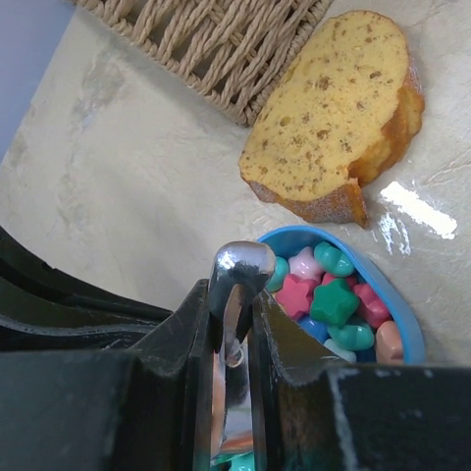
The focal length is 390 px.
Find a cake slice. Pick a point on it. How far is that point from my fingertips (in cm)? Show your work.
Where the fingertips would meet: at (231, 288), depth ≈ 14.9 cm
Cake slice: at (340, 120), depth ≈ 20.7 cm
Forward = object depth - fingertip depth = 20.7 - 14.9 = 5.8 cm
Right of the fingertips ≈ 5.8 cm
Down from the fingertips ≈ -8.3 cm
Distance = √(forward² + right² + down²) = √(5.8² + 5.8² + (-8.3)²) = 11.7 cm
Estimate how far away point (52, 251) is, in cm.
41.2
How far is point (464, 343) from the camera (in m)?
0.18
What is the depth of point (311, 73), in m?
0.22
